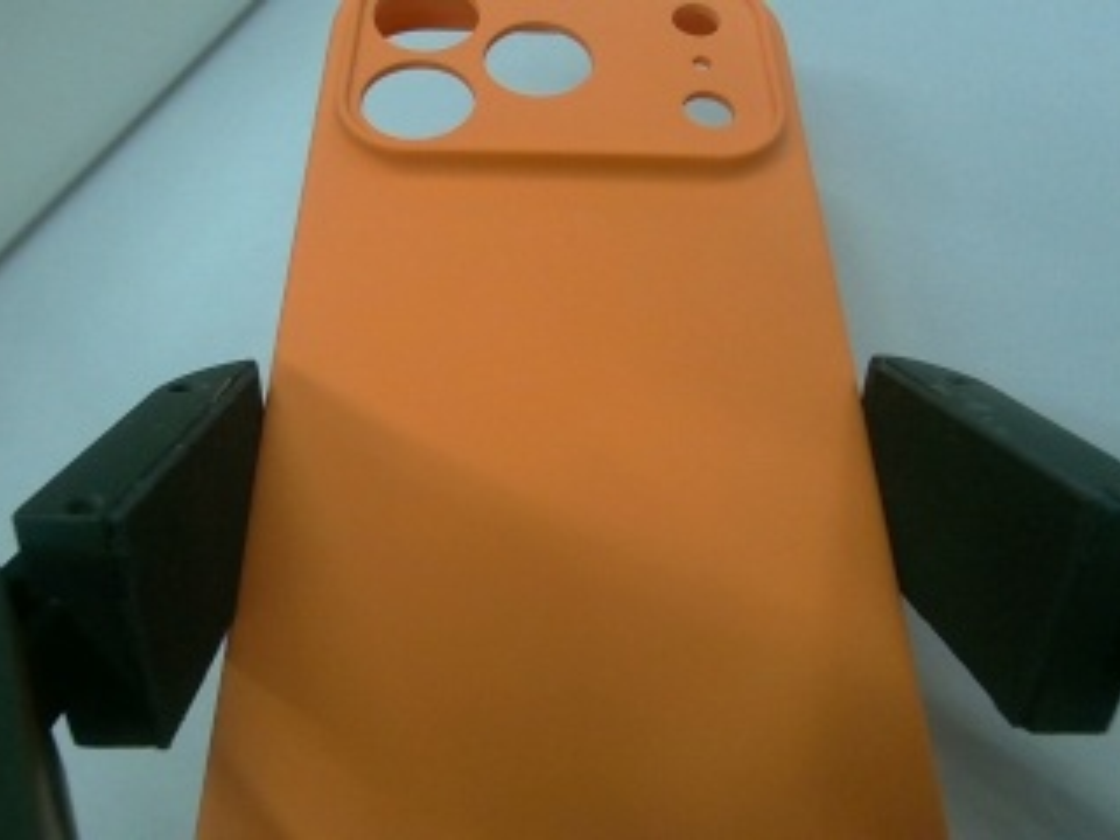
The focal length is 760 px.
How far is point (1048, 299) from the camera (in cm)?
12.2
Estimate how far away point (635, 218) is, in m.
0.10
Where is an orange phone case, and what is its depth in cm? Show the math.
Position in the image: (554, 456)
Endpoints: (267, 420), (859, 420)
Size in the image = 859 - 267 = 592 px
Real size ~ 6.6 cm
Distance from the camera = focal length * real size / size in the image = 760 * 6.6 / 592 = 8.5 cm
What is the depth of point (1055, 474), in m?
0.06
